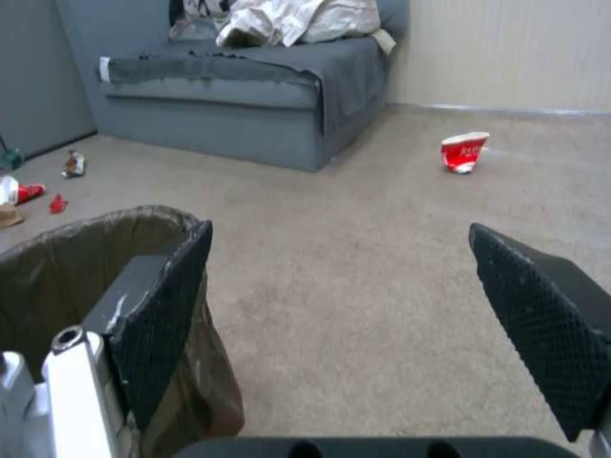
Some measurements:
0.08 metres wide hole, the crushed red cup at column 461, row 150 pass or not
(Y/N)

N.

